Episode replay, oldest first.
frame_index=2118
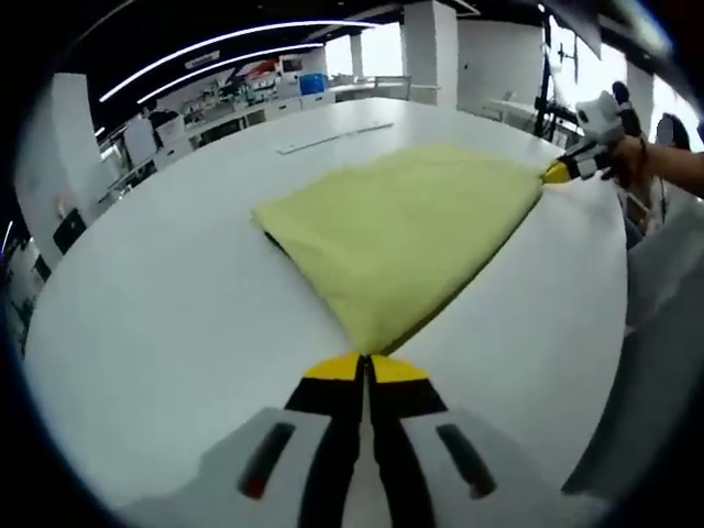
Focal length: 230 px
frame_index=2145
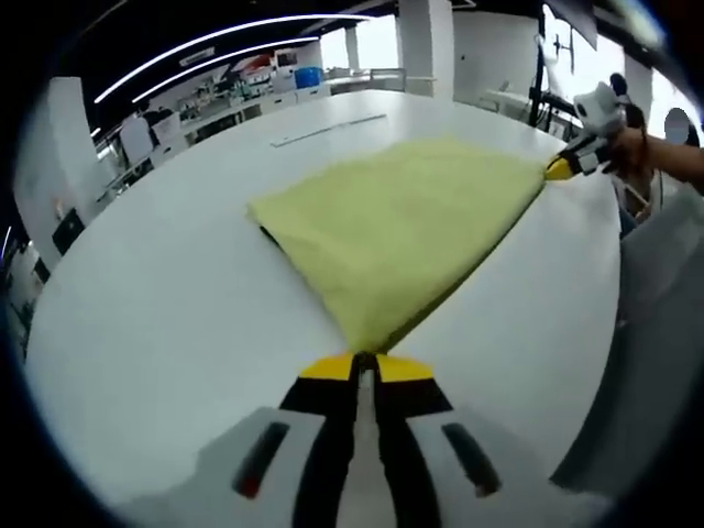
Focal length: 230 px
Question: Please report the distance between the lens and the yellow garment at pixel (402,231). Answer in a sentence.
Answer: Its depth is about 199 mm.

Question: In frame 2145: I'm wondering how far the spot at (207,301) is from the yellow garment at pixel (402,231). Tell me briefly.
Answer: Around 182 mm, point to point.

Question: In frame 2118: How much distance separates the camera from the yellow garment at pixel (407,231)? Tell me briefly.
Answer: Somewhere near 201 mm.

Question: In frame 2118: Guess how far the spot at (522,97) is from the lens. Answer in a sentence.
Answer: The camera is 2865 mm from the spot at (522,97).

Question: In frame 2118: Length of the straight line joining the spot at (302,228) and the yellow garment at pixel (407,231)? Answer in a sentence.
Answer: They're about 101 mm apart.

